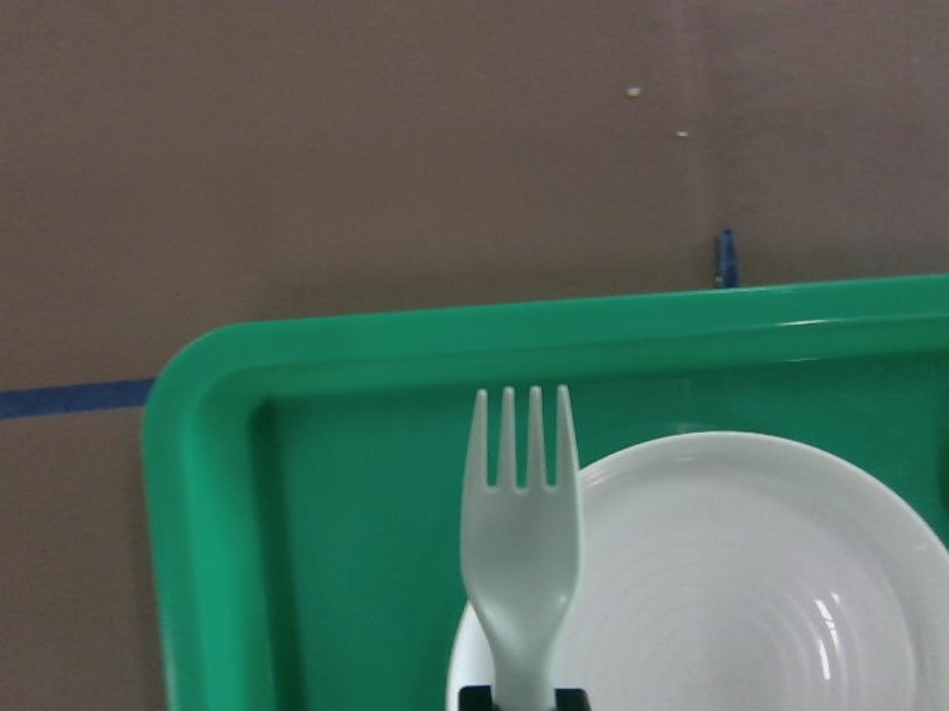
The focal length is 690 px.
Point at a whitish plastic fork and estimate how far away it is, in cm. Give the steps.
Pixel: (518, 541)
Edges: (460, 548), (580, 548)
Apparent size = 580 − 460 = 120 px
Actual size ≈ 2.6 cm
Distance from the camera = focal length × actual size / apparent size = 690 × 2.6 / 120 = 14.9 cm
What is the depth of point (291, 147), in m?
0.259
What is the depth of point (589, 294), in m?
0.261
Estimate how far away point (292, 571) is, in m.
0.251
